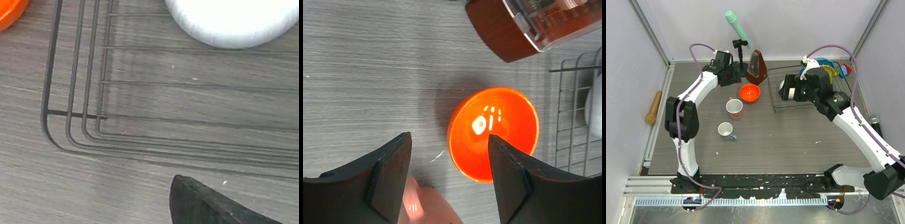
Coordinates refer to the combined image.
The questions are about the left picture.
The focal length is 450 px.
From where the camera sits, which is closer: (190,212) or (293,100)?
(190,212)

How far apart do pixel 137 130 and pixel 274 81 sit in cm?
11.8

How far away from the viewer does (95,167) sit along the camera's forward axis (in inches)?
15.73

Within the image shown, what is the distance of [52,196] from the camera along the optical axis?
398 mm

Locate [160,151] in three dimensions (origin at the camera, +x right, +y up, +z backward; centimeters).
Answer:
(0.7, -3.5, -39.7)

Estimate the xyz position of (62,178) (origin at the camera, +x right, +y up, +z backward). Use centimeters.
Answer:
(-8.0, -6.1, -40.0)

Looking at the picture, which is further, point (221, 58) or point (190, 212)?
point (221, 58)

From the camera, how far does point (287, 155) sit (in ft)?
1.274

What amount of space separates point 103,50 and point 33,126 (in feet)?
0.314

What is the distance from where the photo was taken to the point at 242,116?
0.396 metres

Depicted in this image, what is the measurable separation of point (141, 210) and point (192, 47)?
0.486 ft

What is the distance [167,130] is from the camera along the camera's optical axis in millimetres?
400

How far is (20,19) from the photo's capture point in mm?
426

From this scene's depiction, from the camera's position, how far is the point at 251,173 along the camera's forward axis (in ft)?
1.274

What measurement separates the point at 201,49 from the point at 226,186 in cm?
11.8

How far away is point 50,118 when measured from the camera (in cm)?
41.0

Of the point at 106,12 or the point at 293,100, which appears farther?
the point at 106,12
